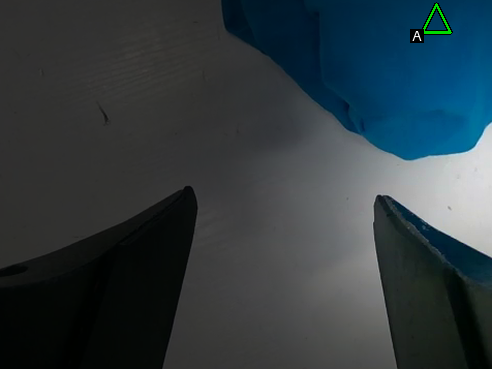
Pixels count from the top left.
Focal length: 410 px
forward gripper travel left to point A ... 95 mm
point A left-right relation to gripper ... right
